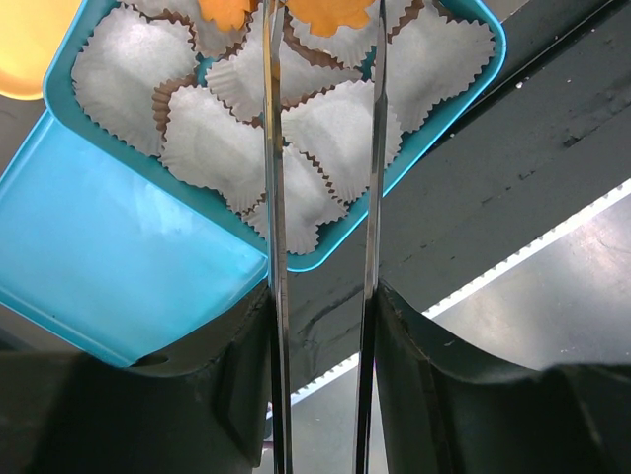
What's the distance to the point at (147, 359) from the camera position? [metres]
0.074 metres

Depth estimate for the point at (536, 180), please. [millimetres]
286 millimetres

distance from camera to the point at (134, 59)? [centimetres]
23.6 centimetres

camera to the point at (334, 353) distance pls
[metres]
0.358 metres

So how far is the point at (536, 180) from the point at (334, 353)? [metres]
0.223 metres

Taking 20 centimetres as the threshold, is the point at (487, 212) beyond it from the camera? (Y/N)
Y

